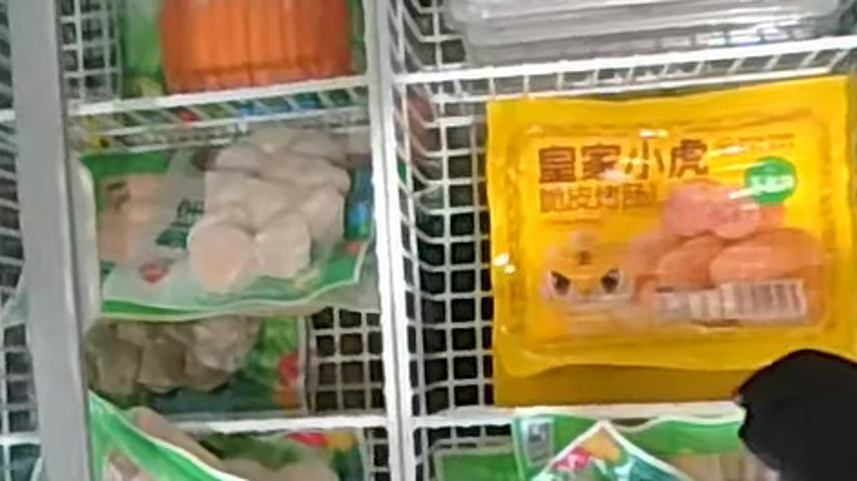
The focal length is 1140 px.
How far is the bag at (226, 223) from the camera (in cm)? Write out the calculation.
Edge pixels: (86, 234), (372, 215)
Real size ~ 18.0 cm
Apparent size = sqrt((372 - 86)**2 + (234 - 215)**2) = 287 px
Depth = focal length * real size / apparent size = 1140 * 18.0 / 287 = 71.5 cm
